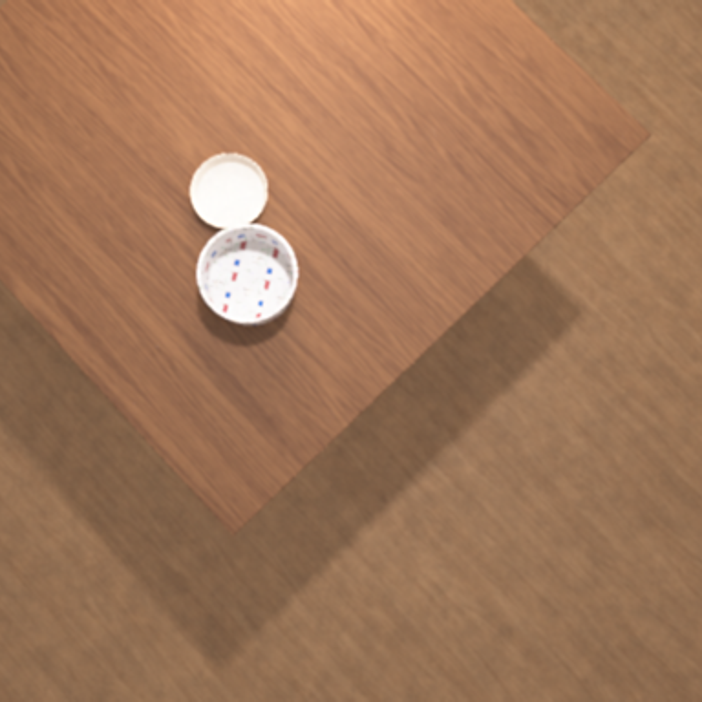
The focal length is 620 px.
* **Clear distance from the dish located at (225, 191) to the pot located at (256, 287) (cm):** 1.7
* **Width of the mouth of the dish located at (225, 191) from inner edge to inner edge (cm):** 14.0
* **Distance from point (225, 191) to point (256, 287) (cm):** 19.8
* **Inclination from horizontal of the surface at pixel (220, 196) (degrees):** 0
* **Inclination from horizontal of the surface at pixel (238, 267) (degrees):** 0
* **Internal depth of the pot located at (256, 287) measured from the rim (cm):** 6.9
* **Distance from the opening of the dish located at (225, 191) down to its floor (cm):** 2.0
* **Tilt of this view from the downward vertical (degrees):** 7
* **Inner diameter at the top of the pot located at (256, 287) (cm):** 16.7
